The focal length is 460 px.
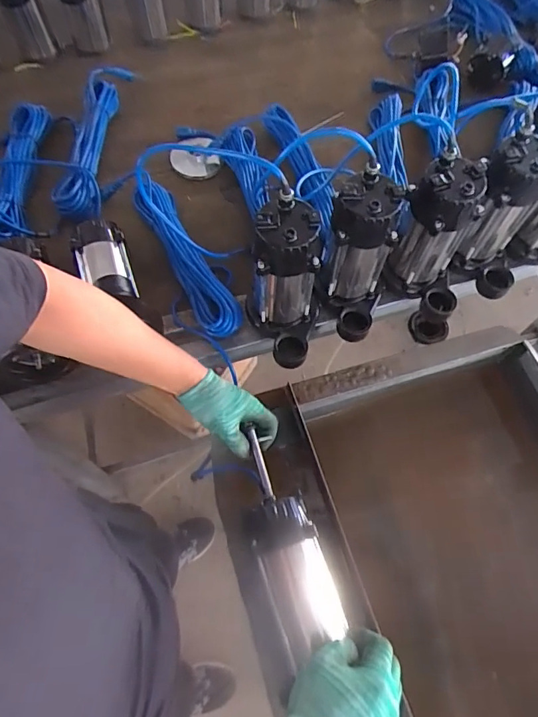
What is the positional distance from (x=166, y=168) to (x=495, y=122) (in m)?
0.730

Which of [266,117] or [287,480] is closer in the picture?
[287,480]

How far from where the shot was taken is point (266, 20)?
1.247m

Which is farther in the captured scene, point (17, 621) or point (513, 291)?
point (513, 291)

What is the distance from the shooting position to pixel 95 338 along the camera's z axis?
53.2 cm

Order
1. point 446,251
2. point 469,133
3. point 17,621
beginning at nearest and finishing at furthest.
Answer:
point 17,621
point 446,251
point 469,133

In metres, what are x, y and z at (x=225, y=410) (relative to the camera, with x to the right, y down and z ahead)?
(-0.059, 0.070, 0.624)

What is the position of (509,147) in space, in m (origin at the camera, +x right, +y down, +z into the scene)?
(0.350, -0.307, 0.673)

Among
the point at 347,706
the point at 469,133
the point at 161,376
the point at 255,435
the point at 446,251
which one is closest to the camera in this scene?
the point at 347,706

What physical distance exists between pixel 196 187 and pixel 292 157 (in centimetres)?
21.3

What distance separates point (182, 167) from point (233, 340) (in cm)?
43.9

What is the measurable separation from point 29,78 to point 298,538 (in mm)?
1214

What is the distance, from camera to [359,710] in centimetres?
41.9

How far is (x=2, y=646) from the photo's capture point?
0.249m

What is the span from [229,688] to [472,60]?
164.7 cm

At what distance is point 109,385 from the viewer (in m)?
0.789

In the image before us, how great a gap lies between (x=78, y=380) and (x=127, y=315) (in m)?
0.279

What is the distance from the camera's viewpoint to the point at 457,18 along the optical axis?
47.20 inches

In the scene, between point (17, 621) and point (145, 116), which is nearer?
point (17, 621)

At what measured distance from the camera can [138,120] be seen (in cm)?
107.9

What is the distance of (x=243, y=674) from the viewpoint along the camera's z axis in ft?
4.005

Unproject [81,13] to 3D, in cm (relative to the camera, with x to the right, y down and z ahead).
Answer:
(-43.2, -79.4, 106.5)

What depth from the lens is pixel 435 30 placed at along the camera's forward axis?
1.113 metres
